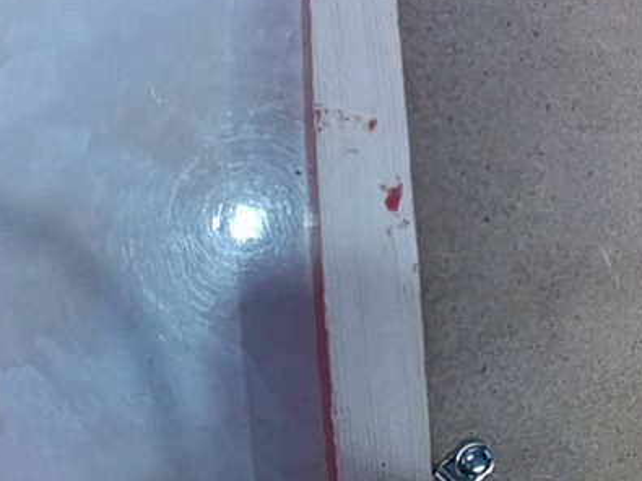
Q1. please estimate depth for pixel (397, 72)
Roughly is fine.
A1. Depth: 9 cm.

Q2. How far is pixel (477, 33) to pixel (397, 72)? Roughly is fine.
A2. About 3 cm.

Q3. Let me check the distance from pixel (265, 80) to pixel (244, 418). Roughly is fine.
A3. Somewhere around 6 cm.

Q4. Distance of pixel (101, 277) from the lens? Roughly is fine.
A4. Somewhere near 10 cm.

Q5. Say whether pixel (244, 418) is located less than 6 cm from the camera that shot this. Reply YES or NO.
A5. NO

Q6. the depth at pixel (477, 33)? Roughly is fine.
A6. About 11 cm.

Q7. Tell me the distance from the camera to pixel (386, 104). Roughly is fine.
A7. That's 9 cm.

